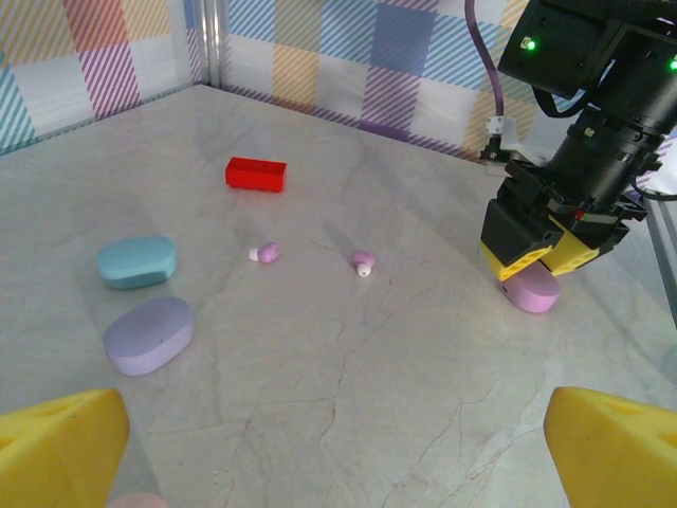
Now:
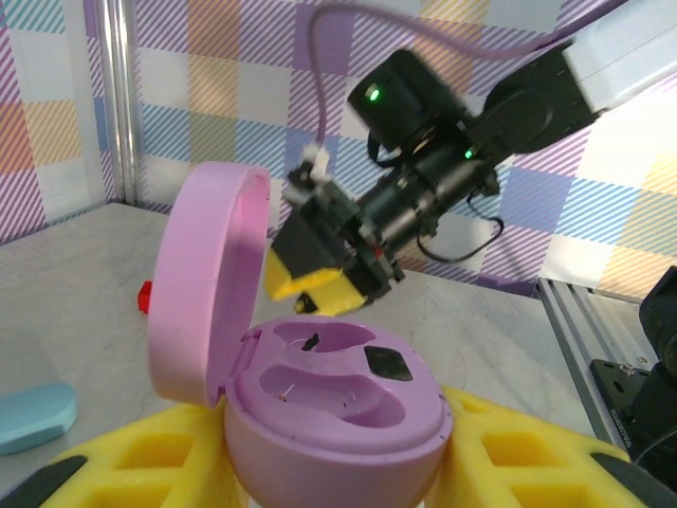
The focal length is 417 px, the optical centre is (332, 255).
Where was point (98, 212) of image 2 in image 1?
[186, 92]
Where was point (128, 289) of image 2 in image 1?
[216, 165]
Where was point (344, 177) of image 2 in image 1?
[439, 60]
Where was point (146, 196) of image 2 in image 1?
[230, 79]
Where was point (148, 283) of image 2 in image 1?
[234, 159]
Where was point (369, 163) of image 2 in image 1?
[467, 47]
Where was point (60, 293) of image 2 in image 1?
[157, 164]
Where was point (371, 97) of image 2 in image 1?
moved
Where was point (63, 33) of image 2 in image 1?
out of view
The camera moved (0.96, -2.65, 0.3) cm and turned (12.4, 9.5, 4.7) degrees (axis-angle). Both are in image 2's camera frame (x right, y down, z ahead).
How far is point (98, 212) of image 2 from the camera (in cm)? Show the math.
Same point in image 1: (186, 92)
Lens distortion: small
Corrected for the turn = (186, 92) rotated by (-12.4, -9.5, -4.7) degrees = (104, 196)
Parallax in y = 196 - 212 = -16 px
Pixels from centre = 196 - 255 = -59 px
Depth = (focal length * move down - pixels from centre * move ahead) / parallax = (417 * (-2.65) - (-59) * 0.3) / (-16) = (-1105.05 - (-17.7)) / (-16) = -1087.35 / (-16) = 68.0 cm
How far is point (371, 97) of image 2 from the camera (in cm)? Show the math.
Same point in image 1: it moved, so can't triangulate
Depth: about 32.7 cm
